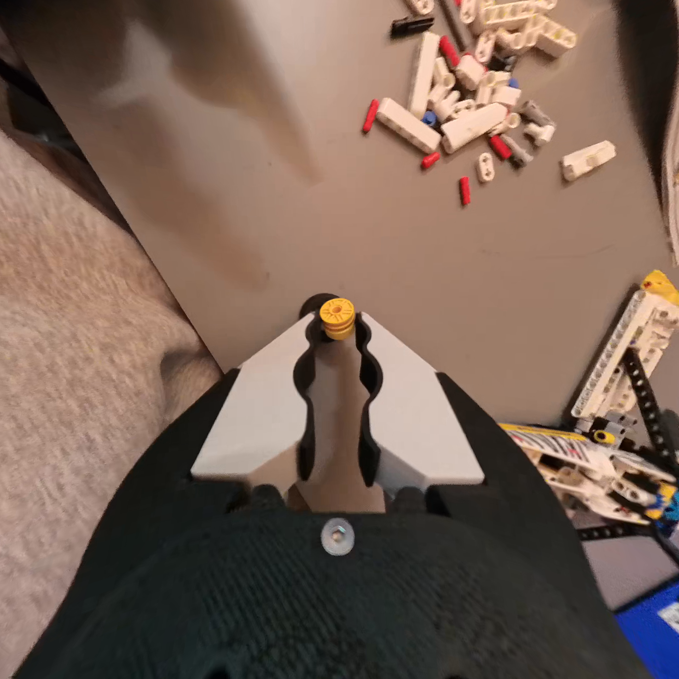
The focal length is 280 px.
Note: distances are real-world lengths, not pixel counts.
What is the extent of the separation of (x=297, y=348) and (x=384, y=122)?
0.473 ft

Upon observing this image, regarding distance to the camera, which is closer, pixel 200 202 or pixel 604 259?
pixel 200 202

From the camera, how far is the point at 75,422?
12.0 centimetres

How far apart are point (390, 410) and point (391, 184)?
0.480 feet

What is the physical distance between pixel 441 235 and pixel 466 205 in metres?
0.02

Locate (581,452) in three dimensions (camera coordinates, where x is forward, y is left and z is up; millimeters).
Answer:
(178, -151, -71)

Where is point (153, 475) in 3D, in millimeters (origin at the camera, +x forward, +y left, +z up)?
(63, 41, -30)

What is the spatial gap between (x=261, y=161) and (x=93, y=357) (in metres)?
0.13

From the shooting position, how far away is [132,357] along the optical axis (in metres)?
0.14

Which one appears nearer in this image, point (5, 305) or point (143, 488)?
point (143, 488)

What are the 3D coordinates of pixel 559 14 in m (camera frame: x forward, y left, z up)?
(0.164, -0.127, 0.188)

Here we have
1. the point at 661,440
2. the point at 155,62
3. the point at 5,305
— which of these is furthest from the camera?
the point at 661,440

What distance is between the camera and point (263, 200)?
6.35 inches

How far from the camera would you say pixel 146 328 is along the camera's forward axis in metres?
0.15

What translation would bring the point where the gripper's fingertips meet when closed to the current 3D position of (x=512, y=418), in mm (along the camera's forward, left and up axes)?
(72, -137, -77)

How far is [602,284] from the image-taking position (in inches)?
8.29

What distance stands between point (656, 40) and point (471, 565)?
312mm

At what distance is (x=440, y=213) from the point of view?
0.589ft

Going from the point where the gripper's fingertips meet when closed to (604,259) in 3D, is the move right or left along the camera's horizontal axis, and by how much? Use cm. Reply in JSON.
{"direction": "right", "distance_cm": 19.2}

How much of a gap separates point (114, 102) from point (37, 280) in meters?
0.10

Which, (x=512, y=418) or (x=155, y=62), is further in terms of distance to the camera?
(x=512, y=418)

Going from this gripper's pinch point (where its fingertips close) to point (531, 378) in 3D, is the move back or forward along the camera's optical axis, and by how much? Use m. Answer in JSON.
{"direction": "forward", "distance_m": 0.066}

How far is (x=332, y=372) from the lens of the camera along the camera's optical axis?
0.628 ft

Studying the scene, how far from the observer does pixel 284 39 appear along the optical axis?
0.15 meters

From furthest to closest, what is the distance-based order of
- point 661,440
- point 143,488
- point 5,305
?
point 661,440, point 5,305, point 143,488

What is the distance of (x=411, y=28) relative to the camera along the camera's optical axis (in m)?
0.15

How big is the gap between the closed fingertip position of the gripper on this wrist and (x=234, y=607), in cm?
12.4
